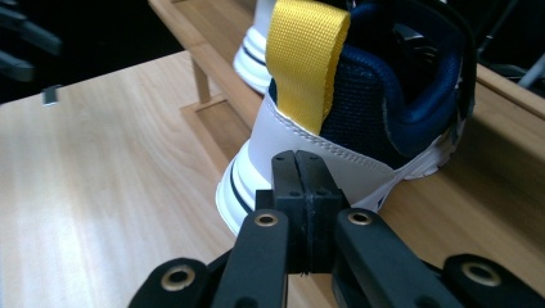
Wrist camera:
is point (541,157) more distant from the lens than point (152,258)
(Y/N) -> N
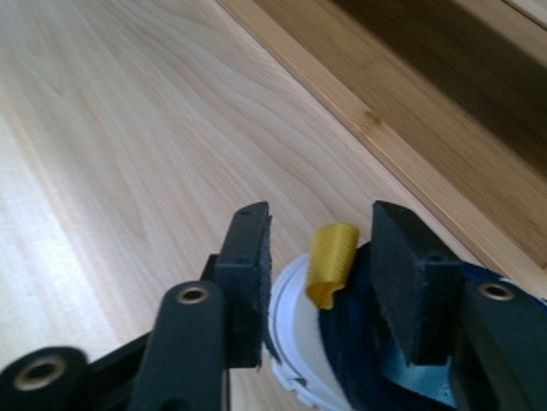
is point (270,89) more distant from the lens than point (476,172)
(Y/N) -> Y
